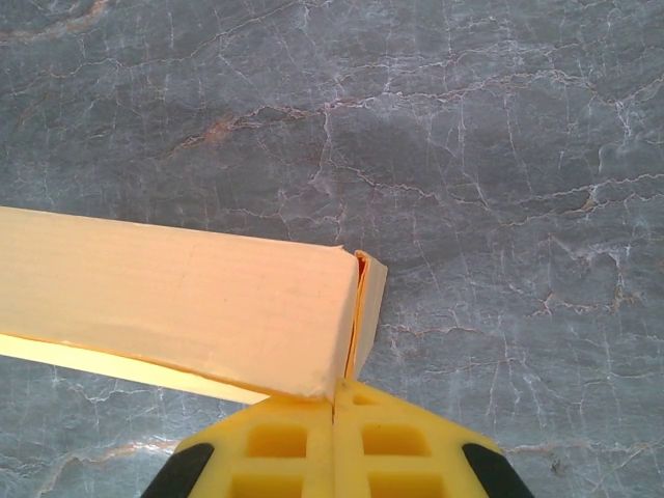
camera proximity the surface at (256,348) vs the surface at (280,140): the surface at (256,348)
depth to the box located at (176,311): 9 cm
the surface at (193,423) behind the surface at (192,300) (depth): 12 cm
